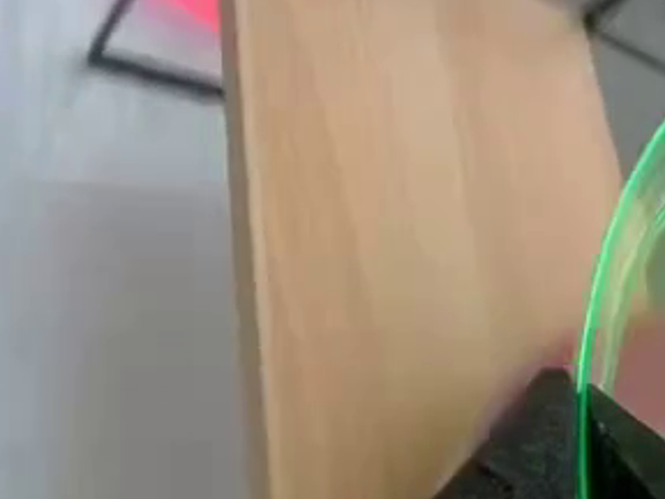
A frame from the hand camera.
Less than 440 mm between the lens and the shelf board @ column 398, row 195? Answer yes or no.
Yes.
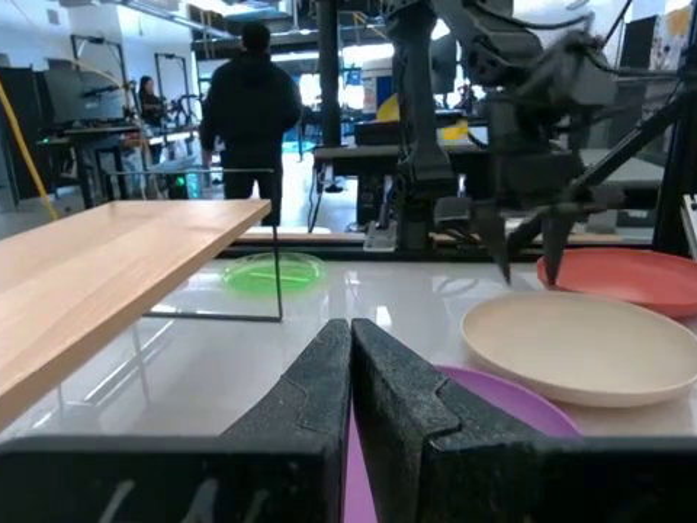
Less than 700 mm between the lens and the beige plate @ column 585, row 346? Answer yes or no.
Yes.
